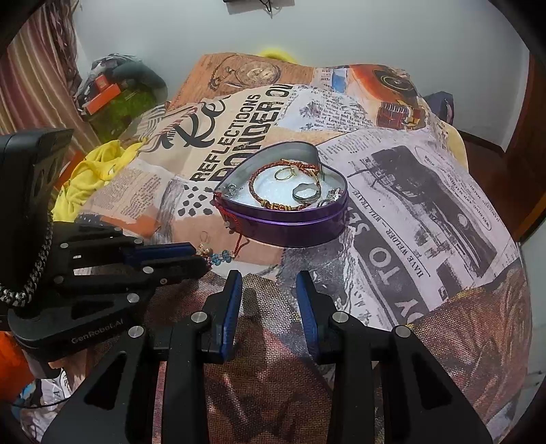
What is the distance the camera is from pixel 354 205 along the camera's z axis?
16.7cm

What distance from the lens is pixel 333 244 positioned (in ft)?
0.479

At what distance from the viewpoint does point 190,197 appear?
0.712ft

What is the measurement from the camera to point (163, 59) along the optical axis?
3.592ft

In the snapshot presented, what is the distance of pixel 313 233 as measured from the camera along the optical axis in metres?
0.140

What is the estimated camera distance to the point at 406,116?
0.955 feet

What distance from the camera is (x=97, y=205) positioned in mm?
191

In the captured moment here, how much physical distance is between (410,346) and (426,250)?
0.096 m

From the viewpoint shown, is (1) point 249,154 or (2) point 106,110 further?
(2) point 106,110

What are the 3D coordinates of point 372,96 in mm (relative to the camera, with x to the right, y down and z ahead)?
(281, -342, 429)

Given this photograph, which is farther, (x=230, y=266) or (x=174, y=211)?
(x=174, y=211)

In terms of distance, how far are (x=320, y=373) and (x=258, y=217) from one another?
0.108 metres

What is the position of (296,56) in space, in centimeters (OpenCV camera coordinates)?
(19.5, -108.2, 102.0)

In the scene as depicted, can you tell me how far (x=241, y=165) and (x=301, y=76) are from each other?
0.542 meters

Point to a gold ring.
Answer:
(285, 174)

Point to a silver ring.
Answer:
[305, 193]

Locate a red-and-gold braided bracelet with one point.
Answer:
[283, 205]

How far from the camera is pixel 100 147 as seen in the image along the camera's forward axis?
0.515m

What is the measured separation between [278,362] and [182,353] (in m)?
0.070

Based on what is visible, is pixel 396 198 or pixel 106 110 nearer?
pixel 396 198

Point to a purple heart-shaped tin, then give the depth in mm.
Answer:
(290,227), 138 mm
